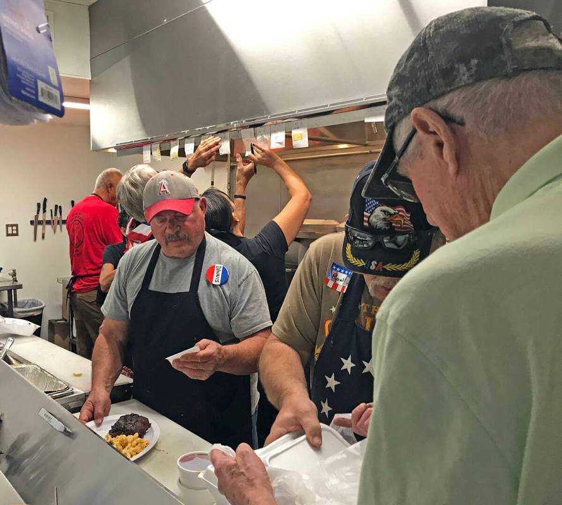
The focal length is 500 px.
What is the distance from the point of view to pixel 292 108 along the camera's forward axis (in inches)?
91.7

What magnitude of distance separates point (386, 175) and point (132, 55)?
2856 millimetres

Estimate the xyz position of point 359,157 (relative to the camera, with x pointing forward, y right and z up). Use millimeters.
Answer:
(3379, 533, 644)

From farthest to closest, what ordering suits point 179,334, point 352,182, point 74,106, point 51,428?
1. point 74,106
2. point 352,182
3. point 179,334
4. point 51,428

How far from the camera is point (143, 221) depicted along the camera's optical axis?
2840 millimetres

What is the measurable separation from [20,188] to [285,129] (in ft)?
16.2

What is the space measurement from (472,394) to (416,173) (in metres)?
0.36

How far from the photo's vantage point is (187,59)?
2.80 metres

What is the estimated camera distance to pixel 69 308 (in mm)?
5383

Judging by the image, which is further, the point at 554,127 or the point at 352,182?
the point at 352,182

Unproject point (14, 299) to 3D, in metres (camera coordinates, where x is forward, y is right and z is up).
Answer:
(5.53, -2.95, -0.52)

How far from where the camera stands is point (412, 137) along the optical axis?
696 millimetres

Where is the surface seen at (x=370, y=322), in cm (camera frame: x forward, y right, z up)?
(150, 27, -21)

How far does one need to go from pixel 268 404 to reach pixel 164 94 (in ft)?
6.13

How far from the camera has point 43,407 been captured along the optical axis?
1.34 m

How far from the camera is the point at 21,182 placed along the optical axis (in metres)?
6.14

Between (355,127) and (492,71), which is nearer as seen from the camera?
(492,71)

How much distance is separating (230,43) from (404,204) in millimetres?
1713

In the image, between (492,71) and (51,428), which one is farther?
(51,428)

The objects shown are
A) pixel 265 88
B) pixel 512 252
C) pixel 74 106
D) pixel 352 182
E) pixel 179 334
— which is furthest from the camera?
pixel 74 106

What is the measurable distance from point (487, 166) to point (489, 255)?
0.21 m

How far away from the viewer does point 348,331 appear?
5.02 ft

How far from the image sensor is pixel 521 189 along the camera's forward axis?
1.69 ft
